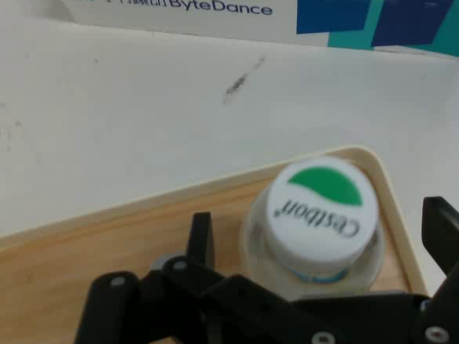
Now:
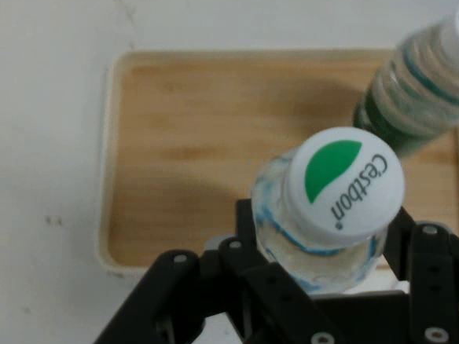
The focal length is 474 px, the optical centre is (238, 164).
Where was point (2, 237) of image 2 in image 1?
out of view
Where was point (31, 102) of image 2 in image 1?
out of view
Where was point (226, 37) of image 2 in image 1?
[89, 189]
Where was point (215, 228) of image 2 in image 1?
out of view
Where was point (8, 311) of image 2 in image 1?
out of view
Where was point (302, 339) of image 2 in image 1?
on the gripper
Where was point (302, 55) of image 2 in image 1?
[181, 193]
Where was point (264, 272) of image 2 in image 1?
on the gripper
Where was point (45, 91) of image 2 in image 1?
out of view
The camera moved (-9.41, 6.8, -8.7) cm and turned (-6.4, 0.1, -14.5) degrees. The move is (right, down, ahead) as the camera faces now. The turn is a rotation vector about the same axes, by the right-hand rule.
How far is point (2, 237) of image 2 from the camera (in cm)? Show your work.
Match in image 1: out of view, so can't triangulate
Depth by eye: about 39.9 cm
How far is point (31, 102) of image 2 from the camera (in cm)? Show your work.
Match in image 1: out of view, so can't triangulate
Depth by eye: about 42.3 cm
